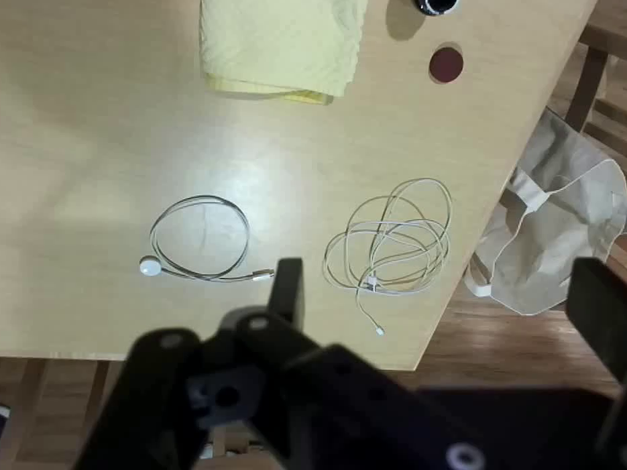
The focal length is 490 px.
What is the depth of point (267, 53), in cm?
51.7
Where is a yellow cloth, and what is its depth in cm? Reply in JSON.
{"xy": [279, 33], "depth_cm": 50.9}
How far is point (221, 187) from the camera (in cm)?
63.7
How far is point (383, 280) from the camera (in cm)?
78.5
